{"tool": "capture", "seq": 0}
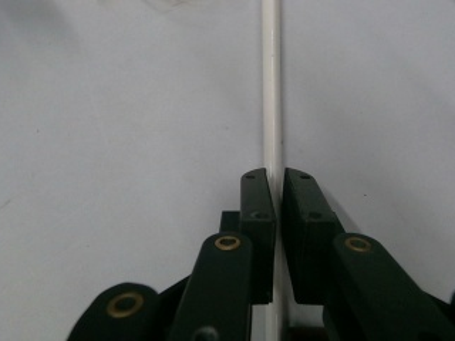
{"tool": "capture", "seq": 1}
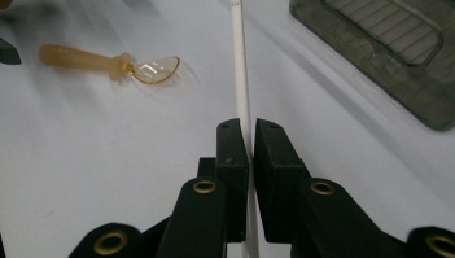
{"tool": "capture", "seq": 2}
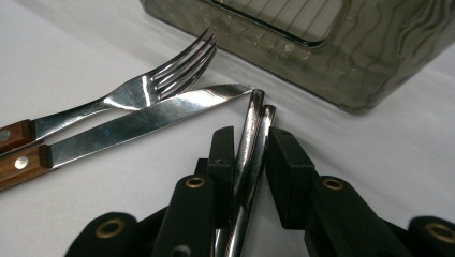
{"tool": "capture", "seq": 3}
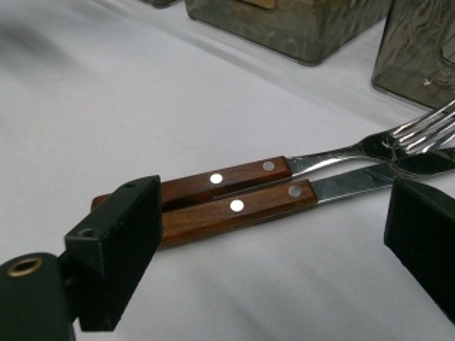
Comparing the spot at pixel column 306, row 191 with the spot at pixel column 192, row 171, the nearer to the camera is the spot at pixel column 306, row 191.
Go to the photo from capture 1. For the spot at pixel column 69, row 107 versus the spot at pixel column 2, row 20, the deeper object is the spot at pixel column 2, row 20.
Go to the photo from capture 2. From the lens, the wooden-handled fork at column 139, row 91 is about 13 cm away.
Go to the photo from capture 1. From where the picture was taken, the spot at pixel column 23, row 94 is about 23 cm away.
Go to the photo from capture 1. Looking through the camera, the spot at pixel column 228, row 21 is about 24 cm away.
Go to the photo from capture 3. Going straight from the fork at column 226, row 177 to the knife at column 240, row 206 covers 2 cm.
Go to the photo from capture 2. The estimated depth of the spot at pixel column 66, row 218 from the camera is 11 cm.
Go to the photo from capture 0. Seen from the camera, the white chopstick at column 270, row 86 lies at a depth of 12 cm.
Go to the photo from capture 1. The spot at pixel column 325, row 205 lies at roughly 6 cm from the camera.
